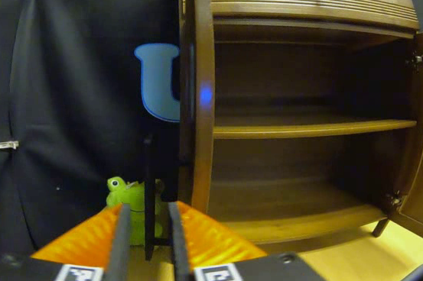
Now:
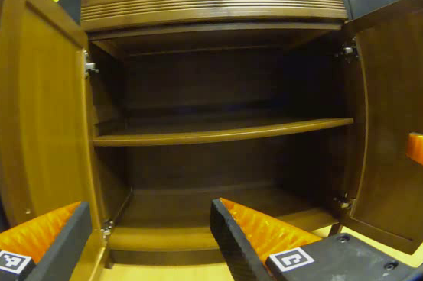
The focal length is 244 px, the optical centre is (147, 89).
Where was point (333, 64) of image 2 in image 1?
[403, 70]
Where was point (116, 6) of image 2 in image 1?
out of view
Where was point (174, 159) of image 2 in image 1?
[236, 152]
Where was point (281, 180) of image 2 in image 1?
[331, 177]
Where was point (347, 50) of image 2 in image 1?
[418, 58]
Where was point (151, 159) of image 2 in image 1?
[215, 151]
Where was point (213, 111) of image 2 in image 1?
[279, 105]
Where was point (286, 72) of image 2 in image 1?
[347, 72]
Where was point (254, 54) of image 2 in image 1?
[319, 51]
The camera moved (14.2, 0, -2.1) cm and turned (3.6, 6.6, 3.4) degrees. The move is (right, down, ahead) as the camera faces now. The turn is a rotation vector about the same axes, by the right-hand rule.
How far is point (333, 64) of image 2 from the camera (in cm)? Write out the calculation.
Match in image 1: (403, 70)
Lens distortion: too large to triangulate
Depth by eye: about 45.1 cm
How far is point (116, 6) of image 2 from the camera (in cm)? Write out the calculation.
Match in image 1: out of view, so can't triangulate
Depth by eye: about 45.4 cm
